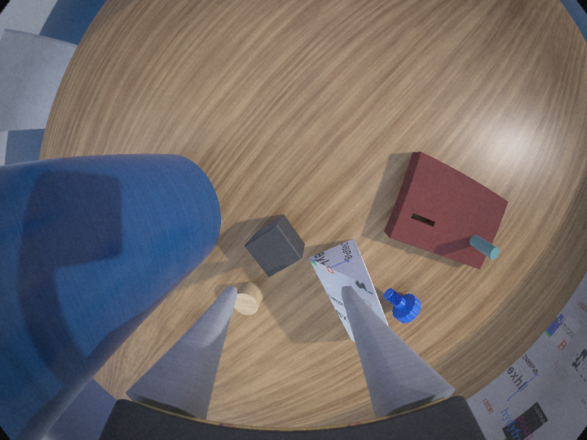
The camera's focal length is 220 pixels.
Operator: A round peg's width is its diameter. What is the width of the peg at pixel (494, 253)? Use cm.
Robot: 1.1 cm
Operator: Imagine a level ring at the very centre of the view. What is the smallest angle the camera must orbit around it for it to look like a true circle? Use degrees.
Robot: 17°
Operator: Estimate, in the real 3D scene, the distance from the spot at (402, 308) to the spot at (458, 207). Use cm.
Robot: 10.5 cm
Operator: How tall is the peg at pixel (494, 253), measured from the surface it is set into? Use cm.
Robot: 3.2 cm
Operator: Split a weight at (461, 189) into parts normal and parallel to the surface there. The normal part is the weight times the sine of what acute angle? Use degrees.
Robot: 90°
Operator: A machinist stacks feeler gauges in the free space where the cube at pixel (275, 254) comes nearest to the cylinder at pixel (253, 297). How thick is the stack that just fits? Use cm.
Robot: 3.4 cm
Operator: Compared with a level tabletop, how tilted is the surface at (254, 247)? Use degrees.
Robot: 0°
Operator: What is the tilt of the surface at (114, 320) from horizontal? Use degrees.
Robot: 89°
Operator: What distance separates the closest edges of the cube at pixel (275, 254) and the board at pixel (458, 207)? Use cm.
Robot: 7.1 cm
